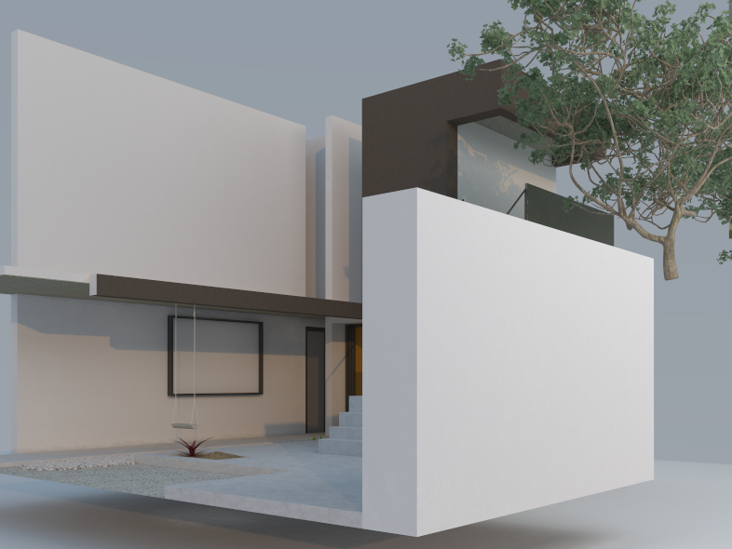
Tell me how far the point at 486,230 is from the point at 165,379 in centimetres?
811

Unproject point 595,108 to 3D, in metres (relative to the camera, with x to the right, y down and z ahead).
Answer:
(2.79, -2.00, 10.30)

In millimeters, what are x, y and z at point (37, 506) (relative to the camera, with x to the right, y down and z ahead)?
(-4406, 3102, 10784)

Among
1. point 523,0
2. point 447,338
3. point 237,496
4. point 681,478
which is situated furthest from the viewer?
point 681,478

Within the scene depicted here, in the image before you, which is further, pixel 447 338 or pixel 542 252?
pixel 542 252

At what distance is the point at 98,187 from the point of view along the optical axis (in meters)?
12.5

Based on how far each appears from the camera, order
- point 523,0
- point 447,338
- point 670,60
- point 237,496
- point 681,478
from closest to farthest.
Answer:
1. point 447,338
2. point 237,496
3. point 523,0
4. point 670,60
5. point 681,478

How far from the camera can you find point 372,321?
5.80 m

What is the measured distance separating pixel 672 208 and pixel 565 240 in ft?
17.7

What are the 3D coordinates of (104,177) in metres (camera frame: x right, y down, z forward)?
(-3.89, -1.43, 12.58)

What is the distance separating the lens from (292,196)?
15.6m

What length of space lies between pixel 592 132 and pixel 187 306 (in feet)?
21.8

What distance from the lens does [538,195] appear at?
13.0 metres

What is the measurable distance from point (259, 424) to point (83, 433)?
3.42 meters

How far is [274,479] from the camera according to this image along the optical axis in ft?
25.0

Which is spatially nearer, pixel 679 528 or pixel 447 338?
pixel 447 338

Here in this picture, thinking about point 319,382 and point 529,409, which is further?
point 319,382

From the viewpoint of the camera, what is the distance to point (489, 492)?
19.9 feet

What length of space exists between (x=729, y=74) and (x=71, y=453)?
9279mm

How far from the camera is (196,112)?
46.1 ft

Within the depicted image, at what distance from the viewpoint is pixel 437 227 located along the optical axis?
229 inches

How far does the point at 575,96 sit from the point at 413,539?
564 centimetres

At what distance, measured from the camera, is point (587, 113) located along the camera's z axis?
37.0 feet
